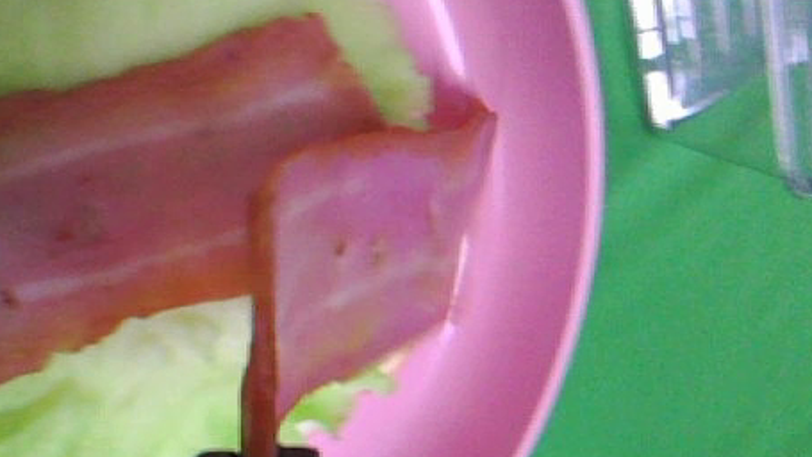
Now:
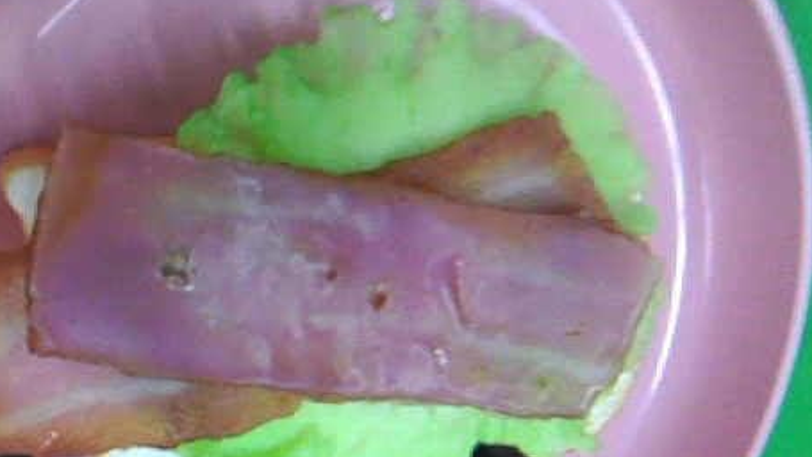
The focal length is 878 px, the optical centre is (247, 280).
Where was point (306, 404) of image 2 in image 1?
[57, 356]
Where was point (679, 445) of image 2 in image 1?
[478, 378]
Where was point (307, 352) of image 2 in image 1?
[46, 293]
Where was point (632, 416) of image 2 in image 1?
[432, 351]
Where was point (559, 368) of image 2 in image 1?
[341, 300]
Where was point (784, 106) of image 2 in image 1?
[562, 11]
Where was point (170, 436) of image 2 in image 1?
out of view
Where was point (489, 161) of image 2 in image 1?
[248, 68]
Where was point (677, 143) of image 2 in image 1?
[460, 57]
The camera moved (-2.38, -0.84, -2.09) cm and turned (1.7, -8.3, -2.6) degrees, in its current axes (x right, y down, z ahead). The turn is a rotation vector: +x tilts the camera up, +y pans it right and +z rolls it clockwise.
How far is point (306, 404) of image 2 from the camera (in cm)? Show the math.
Match in image 1: (57, 356)
Lens distortion: small
Corrected for the turn = (57, 356) rotated by (-1.7, 8.3, 2.6) degrees = (183, 375)
Parallax in x = 183 - 306 = -123 px
Pixels from centre = 183 - 247 = -64 px
Depth = (focal length * move right - pixels from centre * move ahead) / parallax = (878 * (-2.38) - (-64) * (-2.09)) / (-123) = (-2089.64 - 133.76) / (-123) = -2223.4 / (-123) = 18.1 cm
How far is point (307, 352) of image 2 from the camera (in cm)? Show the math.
Match in image 1: (46, 293)
Lens distortion: small
Corrected for the turn = (46, 293) rotated by (-1.7, 8.3, 2.6) degrees = (175, 312)
Parallax in x = 175 - 307 = -132 px
Pixels from centre = 175 - 247 = -72 px
Depth = (focal length * move right - pixels from centre * move ahead) / parallax = (878 * (-2.38) - (-72) * (-2.09)) / (-132) = (-2089.64 - 150.48) / (-132) = -2240.12 / (-132) = 17.0 cm
